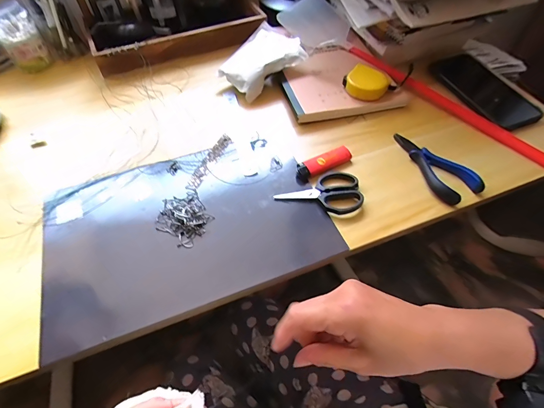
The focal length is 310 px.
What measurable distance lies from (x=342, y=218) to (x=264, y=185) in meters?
0.100

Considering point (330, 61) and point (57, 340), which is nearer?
point (57, 340)

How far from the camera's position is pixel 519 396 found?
26.9cm

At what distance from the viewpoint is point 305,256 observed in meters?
0.352

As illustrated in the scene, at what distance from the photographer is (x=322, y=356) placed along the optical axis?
27.5 centimetres

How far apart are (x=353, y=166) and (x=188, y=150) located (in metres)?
0.220

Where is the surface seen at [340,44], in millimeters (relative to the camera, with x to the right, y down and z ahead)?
(120, -278, 542)

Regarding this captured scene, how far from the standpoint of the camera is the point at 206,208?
1.183ft

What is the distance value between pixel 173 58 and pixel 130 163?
234 millimetres

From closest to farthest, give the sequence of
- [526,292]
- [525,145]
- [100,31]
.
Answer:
[525,145] → [100,31] → [526,292]

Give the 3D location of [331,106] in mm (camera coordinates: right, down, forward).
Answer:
(85, -138, 440)

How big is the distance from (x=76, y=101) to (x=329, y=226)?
42.4 centimetres

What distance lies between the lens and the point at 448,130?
0.463 m

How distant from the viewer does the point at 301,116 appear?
43.6 centimetres

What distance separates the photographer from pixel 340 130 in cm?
45.3

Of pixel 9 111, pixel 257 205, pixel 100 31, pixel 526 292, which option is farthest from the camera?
pixel 526 292

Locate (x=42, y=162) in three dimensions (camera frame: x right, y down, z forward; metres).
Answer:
(-0.299, -0.053, 0.404)

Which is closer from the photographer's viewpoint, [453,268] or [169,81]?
[169,81]

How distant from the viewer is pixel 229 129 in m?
0.439

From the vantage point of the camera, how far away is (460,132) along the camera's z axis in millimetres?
457

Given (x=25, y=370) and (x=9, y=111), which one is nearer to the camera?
(x=25, y=370)

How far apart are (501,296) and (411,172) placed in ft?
3.577

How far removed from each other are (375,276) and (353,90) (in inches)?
34.32
